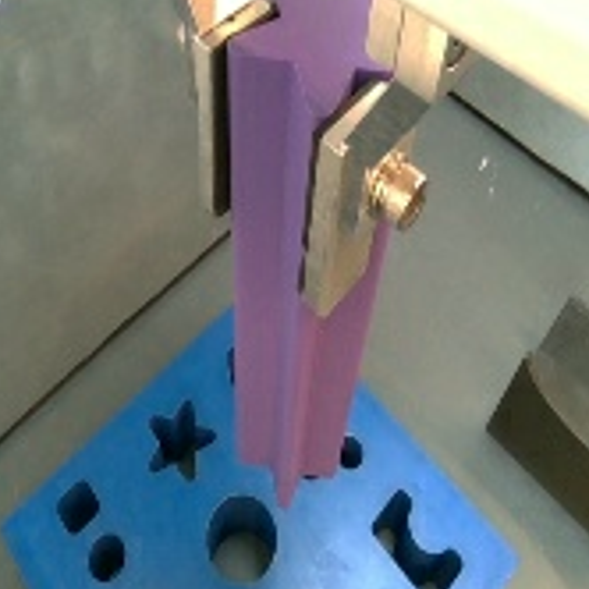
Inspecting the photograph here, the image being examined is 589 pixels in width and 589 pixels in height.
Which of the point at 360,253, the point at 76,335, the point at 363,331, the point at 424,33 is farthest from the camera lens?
the point at 76,335

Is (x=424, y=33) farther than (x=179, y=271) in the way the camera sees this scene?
No

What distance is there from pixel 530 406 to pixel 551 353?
8.1 cm

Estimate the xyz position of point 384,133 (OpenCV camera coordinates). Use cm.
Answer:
(1.9, -2.5, 11.9)

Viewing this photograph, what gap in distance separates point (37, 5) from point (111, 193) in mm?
116

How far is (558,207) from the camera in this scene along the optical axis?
553mm

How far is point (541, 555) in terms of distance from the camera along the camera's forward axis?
389mm

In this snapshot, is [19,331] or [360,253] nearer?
[360,253]

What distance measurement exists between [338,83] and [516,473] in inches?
13.81

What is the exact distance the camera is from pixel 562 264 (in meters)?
0.519

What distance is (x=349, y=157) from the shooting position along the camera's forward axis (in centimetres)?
11.9

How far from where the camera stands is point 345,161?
0.390 feet

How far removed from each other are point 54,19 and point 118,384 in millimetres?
216

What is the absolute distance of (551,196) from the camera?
0.560 m

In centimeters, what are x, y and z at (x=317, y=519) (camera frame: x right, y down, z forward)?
(1.4, 10.5, 34.0)

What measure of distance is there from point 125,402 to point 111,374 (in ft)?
0.080

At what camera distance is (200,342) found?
398 millimetres

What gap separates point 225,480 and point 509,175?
380 millimetres

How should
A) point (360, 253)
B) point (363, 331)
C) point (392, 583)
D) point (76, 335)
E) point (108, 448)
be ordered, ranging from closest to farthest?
point (360, 253), point (363, 331), point (392, 583), point (108, 448), point (76, 335)

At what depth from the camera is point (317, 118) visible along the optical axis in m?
0.126

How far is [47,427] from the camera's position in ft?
1.346

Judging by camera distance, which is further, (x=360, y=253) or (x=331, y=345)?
(x=331, y=345)

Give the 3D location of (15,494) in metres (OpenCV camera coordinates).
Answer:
(-0.203, 0.110, 0.383)
